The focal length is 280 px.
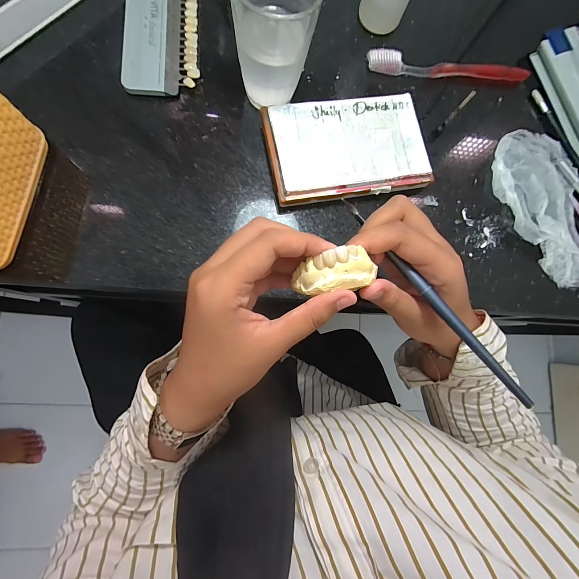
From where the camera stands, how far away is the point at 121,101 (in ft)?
0.831

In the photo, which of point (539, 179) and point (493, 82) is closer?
point (539, 179)

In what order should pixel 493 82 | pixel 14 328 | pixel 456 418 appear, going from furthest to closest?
pixel 14 328, pixel 493 82, pixel 456 418

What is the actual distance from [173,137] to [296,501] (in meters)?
0.312

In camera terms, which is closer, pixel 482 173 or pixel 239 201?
pixel 239 201

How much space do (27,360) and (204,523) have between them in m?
1.115

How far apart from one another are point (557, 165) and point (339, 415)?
1.188 ft

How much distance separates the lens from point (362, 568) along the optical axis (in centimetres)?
15.4

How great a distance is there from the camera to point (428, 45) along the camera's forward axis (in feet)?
1.748

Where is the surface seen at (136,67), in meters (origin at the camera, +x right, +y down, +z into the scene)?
(-0.141, -0.204, 0.255)

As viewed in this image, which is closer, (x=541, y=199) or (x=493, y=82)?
(x=541, y=199)

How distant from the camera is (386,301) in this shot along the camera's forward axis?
174mm

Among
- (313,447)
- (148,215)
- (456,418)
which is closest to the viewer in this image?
(313,447)

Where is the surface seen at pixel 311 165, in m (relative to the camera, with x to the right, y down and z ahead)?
(0.020, -0.111, 0.249)

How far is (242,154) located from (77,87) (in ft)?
0.519

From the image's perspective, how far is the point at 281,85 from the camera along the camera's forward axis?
24.1 centimetres

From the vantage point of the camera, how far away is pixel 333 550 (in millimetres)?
161

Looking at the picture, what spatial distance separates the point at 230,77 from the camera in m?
0.275

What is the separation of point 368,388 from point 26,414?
1115mm

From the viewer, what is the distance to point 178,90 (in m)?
0.262

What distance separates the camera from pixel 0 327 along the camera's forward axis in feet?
2.882

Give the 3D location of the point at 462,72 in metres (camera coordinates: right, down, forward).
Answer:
(0.192, -0.241, 0.307)

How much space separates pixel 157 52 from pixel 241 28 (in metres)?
0.100
